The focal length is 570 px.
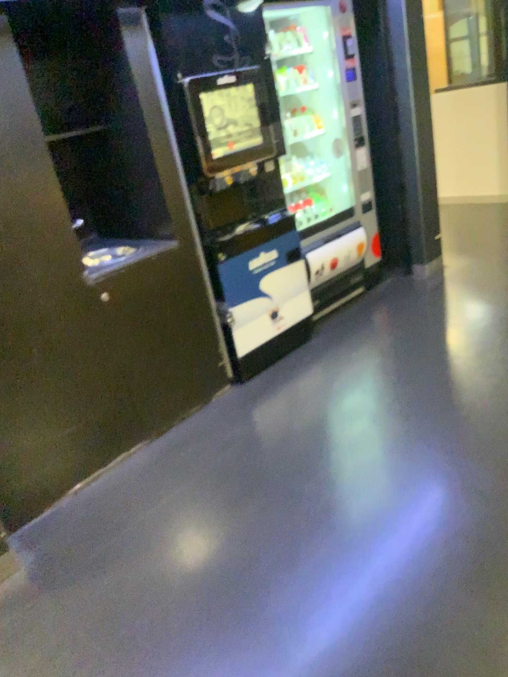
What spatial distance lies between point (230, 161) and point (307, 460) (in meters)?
1.46

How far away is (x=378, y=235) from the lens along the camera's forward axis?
13.3 ft

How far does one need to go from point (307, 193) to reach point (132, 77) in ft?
4.59

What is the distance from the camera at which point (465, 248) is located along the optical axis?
432cm

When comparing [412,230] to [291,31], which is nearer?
[291,31]

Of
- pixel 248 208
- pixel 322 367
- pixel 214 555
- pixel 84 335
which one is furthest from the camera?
pixel 248 208

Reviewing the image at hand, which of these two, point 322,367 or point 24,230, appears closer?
point 24,230

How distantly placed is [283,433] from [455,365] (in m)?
0.93

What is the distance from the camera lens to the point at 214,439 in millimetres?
2604

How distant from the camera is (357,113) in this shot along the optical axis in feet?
12.5

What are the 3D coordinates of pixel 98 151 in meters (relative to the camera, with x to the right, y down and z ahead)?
(-0.79, -0.92, 2.90)

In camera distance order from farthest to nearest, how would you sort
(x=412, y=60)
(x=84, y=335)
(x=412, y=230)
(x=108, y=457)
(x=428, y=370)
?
(x=412, y=230)
(x=412, y=60)
(x=428, y=370)
(x=108, y=457)
(x=84, y=335)

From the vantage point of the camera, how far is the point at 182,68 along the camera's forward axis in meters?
2.52

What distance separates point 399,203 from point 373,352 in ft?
4.34

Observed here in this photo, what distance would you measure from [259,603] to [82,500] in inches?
38.6

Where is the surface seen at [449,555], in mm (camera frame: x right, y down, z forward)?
(599, 682, 1735)

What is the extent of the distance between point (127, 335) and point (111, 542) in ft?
2.90

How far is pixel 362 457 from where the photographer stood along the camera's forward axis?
2.26 m

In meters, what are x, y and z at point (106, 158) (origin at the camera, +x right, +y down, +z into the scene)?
(-0.72, -0.84, 2.79)

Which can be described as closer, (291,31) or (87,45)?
(87,45)

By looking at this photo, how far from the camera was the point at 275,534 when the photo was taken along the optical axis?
1.96 meters

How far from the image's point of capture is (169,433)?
2.73 metres

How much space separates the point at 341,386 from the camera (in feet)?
9.28
